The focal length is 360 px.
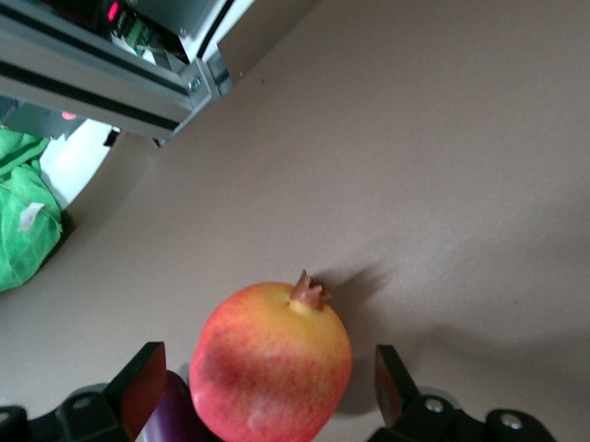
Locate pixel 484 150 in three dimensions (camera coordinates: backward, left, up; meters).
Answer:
(-0.170, -0.090, 0.035)

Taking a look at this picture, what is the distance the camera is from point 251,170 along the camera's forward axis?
248 mm

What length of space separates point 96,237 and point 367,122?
291 millimetres

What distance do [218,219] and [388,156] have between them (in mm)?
131

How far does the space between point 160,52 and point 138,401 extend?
308mm

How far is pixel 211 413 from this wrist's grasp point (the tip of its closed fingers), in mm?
36

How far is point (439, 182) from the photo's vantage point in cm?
18.1

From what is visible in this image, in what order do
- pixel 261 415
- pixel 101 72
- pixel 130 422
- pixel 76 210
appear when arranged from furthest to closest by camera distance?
pixel 76 210 → pixel 101 72 → pixel 261 415 → pixel 130 422

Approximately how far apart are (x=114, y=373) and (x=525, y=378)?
32.3 centimetres

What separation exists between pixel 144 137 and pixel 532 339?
307 mm

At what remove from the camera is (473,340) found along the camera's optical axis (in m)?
0.168

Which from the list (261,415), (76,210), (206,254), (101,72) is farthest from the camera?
(76,210)

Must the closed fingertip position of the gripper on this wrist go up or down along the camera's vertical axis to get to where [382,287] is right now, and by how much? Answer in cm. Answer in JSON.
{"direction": "up", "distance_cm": 2.4}

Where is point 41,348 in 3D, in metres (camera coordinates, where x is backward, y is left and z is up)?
(-0.403, 0.291, -0.144)

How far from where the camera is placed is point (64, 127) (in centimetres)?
38.9

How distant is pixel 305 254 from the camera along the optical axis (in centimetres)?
22.0

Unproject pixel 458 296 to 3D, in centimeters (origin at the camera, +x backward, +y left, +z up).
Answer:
(-17.2, -7.8, -3.6)

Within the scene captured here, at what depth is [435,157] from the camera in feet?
0.597

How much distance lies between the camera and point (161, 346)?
147mm

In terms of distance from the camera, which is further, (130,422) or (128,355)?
(128,355)

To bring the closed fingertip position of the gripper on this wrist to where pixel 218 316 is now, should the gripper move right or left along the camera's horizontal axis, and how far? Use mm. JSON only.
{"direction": "left", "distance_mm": 25}

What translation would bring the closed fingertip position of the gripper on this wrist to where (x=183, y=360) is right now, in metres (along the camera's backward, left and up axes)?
(-0.110, 0.077, -0.047)

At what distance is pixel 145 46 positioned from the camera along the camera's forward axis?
330 mm

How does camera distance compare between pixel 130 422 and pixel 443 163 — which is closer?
pixel 130 422

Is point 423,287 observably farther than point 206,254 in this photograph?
No

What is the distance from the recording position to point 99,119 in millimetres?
239

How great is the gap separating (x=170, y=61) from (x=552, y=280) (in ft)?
1.087
